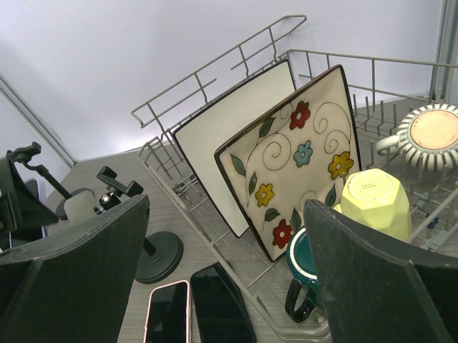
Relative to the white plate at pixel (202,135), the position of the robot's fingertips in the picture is lower.
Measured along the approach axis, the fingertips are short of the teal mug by 4 cm.
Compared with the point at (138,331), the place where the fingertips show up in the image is higher.
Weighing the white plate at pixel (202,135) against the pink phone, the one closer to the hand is the white plate.
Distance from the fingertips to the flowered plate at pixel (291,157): 24 cm.
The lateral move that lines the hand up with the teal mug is 8 cm right.
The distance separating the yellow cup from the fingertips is 23 cm.
